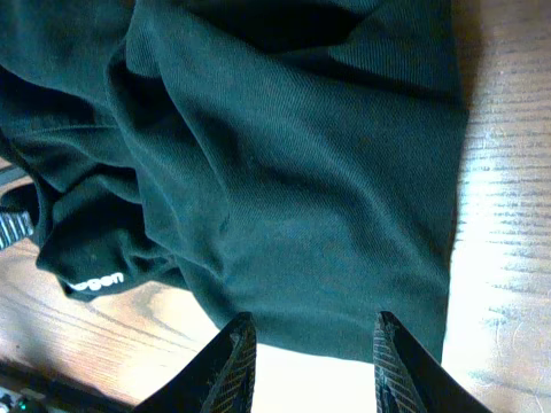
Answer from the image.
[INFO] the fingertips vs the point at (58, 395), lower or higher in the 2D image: Higher.
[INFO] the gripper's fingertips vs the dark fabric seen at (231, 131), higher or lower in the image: Lower.
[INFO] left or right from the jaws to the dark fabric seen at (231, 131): Left.
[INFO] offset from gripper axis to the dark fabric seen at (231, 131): Left: 0.036 m and up: 0.034 m.
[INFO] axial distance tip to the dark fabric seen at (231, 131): 0.085 m.
